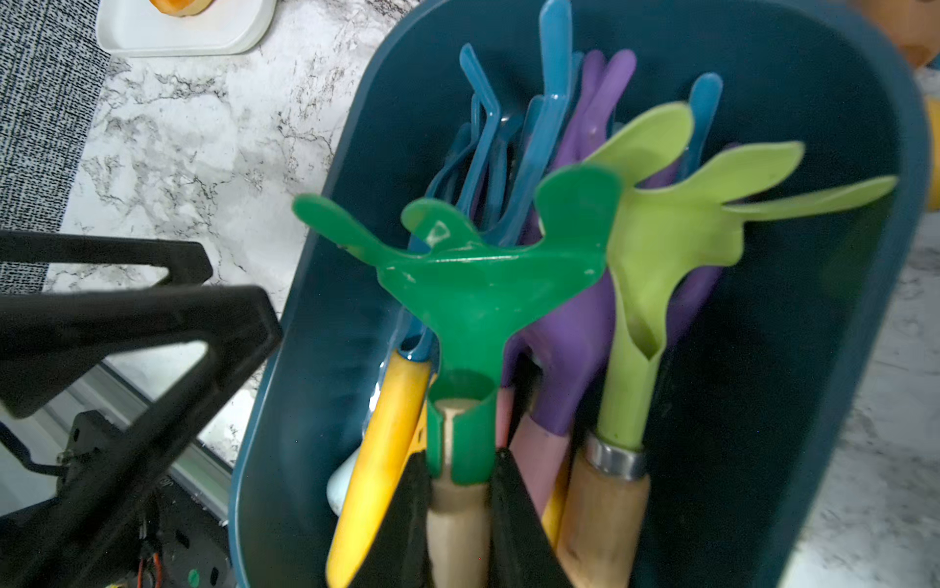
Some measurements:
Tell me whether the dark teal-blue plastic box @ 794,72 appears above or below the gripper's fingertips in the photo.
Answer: Above.
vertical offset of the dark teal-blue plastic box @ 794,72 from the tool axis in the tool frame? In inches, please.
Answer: up: 3.8
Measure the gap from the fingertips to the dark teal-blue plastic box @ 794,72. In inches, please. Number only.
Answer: 5.7
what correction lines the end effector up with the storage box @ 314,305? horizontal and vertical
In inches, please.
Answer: left: 2.4, then up: 0.8
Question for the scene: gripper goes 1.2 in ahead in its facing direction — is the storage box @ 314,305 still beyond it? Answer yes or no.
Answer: Yes.
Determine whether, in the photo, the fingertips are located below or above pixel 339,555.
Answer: Above.
